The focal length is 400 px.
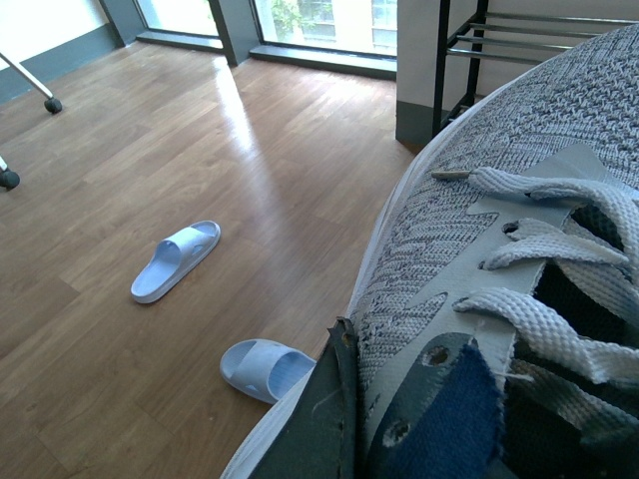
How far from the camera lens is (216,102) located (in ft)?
4.936

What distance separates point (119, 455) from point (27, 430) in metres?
0.191

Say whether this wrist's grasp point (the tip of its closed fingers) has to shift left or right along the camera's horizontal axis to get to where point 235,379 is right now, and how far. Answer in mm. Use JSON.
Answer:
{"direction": "left", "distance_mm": 144}

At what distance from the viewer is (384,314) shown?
0.089 meters

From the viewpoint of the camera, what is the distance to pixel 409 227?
0.108 metres

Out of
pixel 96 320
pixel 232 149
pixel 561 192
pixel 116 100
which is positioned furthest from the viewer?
pixel 116 100

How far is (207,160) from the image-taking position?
120.1cm

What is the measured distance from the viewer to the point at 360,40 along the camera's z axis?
1579 millimetres

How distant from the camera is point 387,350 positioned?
0.080 meters

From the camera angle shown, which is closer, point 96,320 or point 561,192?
point 561,192

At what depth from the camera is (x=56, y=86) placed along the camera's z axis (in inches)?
72.92

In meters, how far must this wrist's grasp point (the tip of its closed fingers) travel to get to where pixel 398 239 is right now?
0.026

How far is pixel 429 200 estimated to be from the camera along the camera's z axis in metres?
0.113

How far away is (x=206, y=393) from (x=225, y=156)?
0.757 metres

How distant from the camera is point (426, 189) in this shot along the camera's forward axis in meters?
0.118

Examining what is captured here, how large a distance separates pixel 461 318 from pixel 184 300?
2.608ft

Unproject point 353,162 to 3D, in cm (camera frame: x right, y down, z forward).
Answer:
(9.7, -23.0, 110.2)

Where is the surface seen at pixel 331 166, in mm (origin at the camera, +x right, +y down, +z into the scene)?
(36, -217, 1097)

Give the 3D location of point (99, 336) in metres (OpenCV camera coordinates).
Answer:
(-0.430, 0.179, 0.774)

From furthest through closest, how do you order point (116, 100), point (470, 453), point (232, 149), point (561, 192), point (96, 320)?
point (116, 100), point (232, 149), point (96, 320), point (561, 192), point (470, 453)

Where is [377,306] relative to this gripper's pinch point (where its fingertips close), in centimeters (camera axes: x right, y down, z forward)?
(0.5, -0.7, -0.9)

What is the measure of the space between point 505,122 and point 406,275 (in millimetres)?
65

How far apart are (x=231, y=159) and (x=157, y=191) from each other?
0.230m

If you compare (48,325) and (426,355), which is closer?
(426,355)

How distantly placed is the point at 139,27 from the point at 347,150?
1710 millimetres

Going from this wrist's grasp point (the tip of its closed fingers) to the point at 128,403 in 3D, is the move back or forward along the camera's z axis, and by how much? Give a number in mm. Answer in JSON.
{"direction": "forward", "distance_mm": 565}

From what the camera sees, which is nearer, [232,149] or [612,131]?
[612,131]
